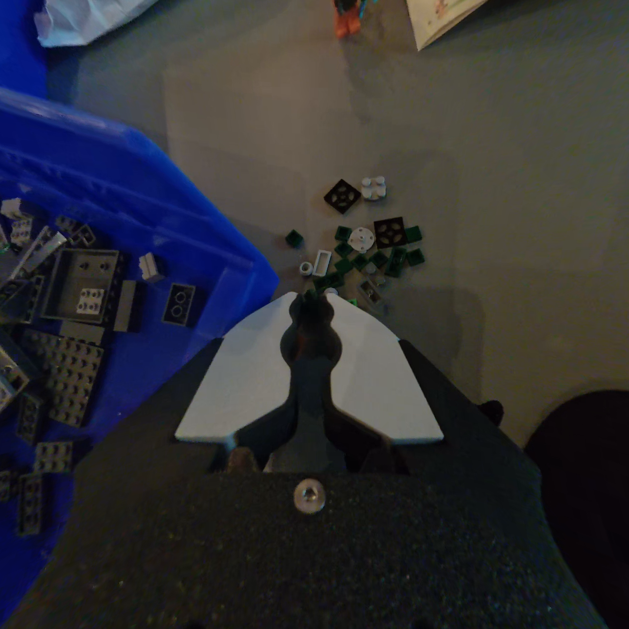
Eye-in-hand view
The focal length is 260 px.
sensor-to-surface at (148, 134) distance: 0.200 metres
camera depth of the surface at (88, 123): 0.064 metres
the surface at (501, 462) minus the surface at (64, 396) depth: -0.107 metres
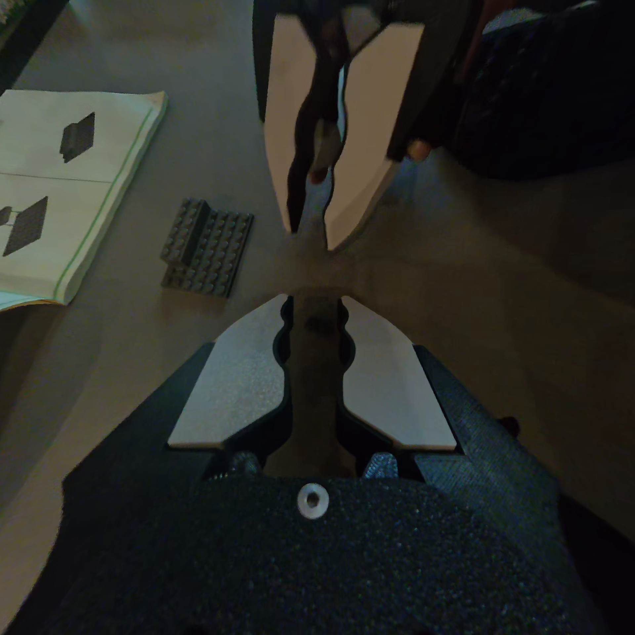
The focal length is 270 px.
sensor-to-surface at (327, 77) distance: 0.123 metres
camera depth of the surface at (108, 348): 0.172 metres
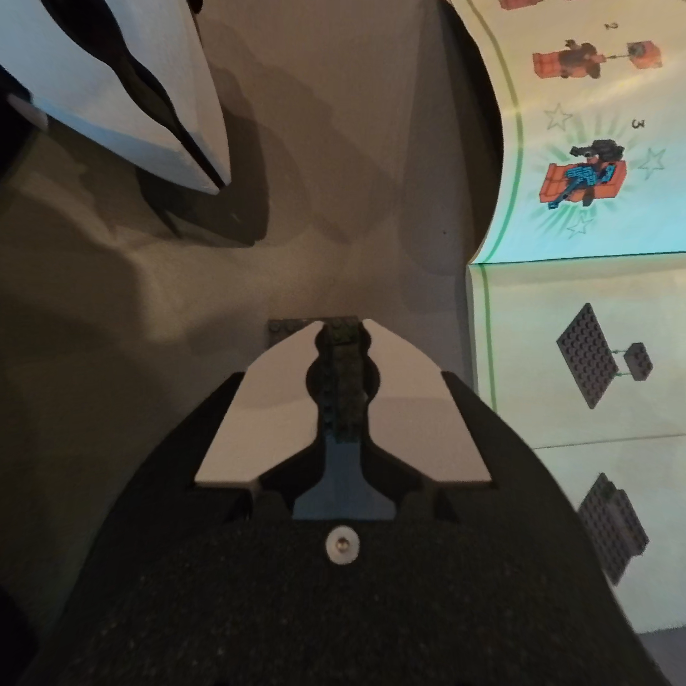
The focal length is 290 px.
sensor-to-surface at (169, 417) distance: 0.151 metres
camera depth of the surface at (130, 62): 0.096 metres
